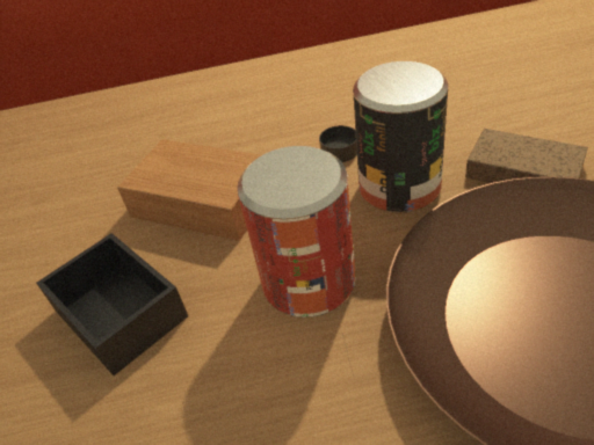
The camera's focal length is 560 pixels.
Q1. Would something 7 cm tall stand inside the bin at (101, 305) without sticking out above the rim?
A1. No.

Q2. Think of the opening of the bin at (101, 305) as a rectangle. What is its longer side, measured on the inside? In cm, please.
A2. About 8 cm.

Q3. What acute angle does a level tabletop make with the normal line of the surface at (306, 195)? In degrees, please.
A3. About 90°.

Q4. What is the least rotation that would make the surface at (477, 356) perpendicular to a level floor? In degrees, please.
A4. About 90°.

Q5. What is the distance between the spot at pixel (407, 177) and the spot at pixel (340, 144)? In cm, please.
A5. About 13 cm.

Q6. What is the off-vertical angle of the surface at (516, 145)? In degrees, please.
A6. About 90°.

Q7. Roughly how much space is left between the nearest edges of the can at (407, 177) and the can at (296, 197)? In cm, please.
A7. About 6 cm.

